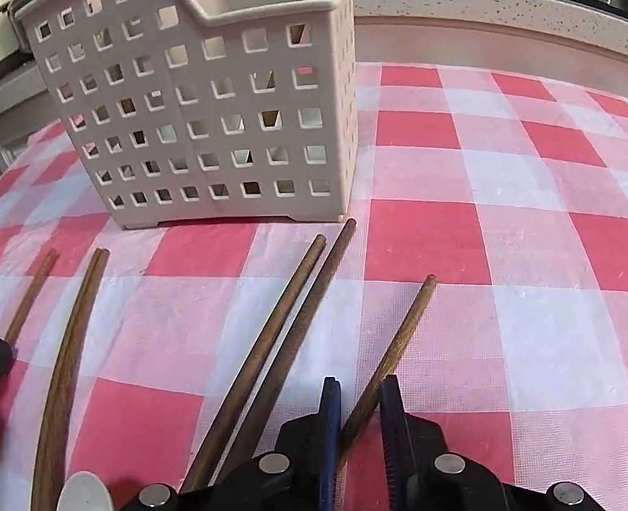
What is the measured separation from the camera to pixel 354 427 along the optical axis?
0.120m

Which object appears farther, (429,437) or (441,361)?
(441,361)

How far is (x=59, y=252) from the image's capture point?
0.714 feet

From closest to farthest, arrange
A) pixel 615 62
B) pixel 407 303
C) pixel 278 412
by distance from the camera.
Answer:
pixel 278 412, pixel 407 303, pixel 615 62

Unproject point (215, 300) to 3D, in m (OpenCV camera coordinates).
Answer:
(-0.045, 0.019, 0.168)

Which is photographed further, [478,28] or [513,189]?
[478,28]

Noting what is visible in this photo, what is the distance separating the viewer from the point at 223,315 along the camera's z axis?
0.529 ft

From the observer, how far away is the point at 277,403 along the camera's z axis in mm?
130

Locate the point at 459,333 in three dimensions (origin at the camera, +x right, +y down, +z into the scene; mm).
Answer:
(56, 30, 140)

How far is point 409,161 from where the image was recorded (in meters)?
0.225

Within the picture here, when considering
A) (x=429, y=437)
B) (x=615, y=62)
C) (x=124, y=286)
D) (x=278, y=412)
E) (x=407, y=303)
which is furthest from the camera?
(x=615, y=62)

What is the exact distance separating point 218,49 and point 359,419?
0.148 metres

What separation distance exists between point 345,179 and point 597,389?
5.57 inches

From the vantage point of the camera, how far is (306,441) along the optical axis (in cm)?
8.3

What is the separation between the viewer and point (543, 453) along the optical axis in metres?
0.100

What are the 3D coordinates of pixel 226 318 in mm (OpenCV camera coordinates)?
(-37, 26, 160)

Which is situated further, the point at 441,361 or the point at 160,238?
the point at 160,238

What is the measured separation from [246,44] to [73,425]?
0.555 ft

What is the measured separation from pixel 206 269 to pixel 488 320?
0.427 feet

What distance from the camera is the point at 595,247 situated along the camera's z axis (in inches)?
6.31

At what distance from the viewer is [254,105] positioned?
149mm

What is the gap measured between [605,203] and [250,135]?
0.206 metres

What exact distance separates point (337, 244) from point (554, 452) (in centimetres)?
12.8
